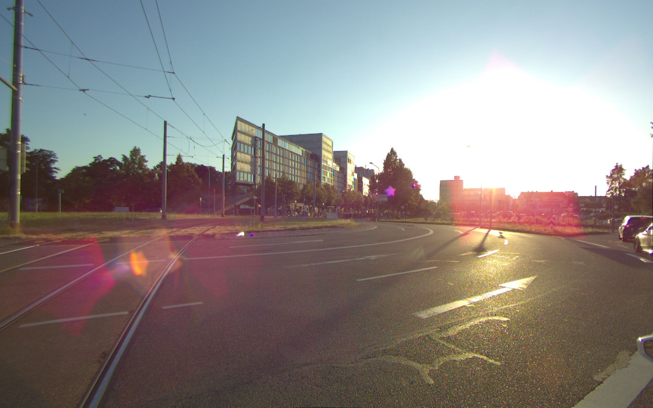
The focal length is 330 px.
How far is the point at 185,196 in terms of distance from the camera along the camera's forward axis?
70.7m

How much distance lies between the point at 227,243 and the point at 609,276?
36.7 ft

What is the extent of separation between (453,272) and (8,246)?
12.6 metres

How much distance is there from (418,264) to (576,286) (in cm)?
341

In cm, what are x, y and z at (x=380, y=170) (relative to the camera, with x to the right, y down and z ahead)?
(1094, -727, 7129)

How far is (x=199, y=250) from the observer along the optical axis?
409 inches

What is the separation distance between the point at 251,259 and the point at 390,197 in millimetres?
63896

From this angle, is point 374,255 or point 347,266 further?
point 374,255

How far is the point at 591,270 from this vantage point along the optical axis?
29.6ft

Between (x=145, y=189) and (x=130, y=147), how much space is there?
977 cm

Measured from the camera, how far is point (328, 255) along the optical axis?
1011 cm

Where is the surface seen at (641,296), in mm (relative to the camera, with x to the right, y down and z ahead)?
(5830, 1619, 6239)

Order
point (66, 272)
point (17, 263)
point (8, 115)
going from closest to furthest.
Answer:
point (66, 272) → point (17, 263) → point (8, 115)

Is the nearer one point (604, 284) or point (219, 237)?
point (604, 284)

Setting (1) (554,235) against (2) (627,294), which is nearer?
(2) (627,294)

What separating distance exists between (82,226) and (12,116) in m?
6.27

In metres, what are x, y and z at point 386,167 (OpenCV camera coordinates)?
(12.80, -8.20, 74.00)

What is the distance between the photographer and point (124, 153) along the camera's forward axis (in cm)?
6599

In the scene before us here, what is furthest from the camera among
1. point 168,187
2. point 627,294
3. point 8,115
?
point 168,187

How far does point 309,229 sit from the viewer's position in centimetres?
1892

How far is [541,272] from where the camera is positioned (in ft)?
27.6

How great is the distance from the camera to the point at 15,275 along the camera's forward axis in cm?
642

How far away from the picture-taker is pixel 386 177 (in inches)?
2757
